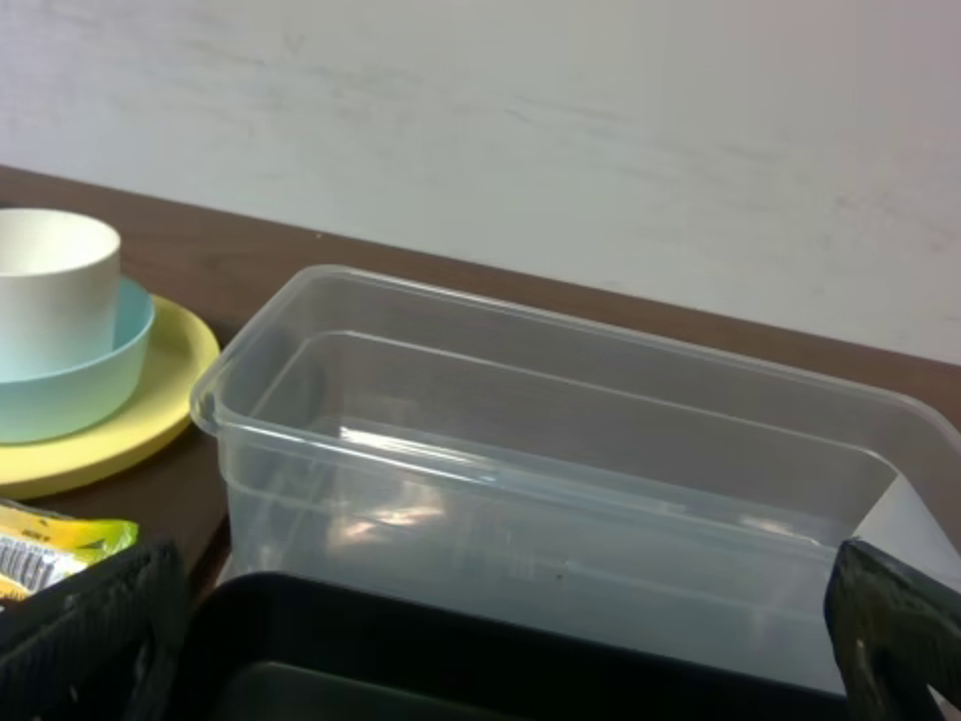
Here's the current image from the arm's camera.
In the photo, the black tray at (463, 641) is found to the left of the gripper.
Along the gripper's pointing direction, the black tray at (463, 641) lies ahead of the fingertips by 9.3cm.
